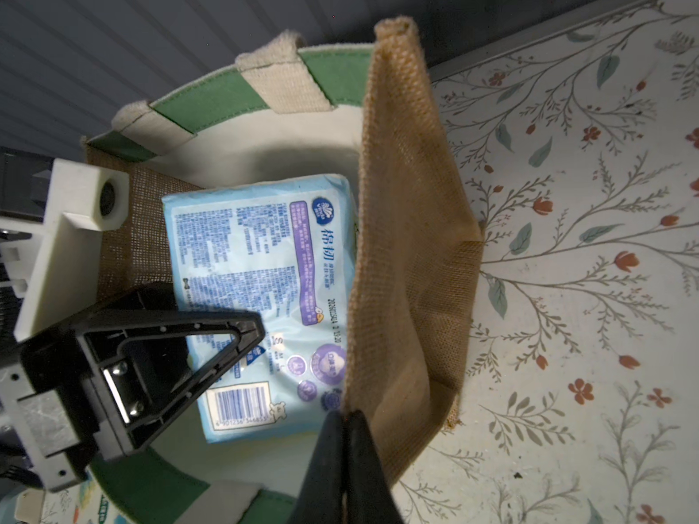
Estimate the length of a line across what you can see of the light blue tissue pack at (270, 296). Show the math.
True size ≈ 13.0 cm
Opposite edges: (255, 184), (289, 433)
Apparent size = √((289 − 255)² + (433 − 184)²) = 251 px
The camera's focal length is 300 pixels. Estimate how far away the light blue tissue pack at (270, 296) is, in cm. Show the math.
Distance = focal length × true size / apparent size = 300 × 13.0 / 251 = 15.5 cm
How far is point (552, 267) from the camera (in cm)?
26.7
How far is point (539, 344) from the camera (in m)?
0.259
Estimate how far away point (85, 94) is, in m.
0.413
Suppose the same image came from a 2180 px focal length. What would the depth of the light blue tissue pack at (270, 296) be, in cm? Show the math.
Distance = focal length × true size / apparent size = 2180 × 13.0 / 251 = 112.9 cm
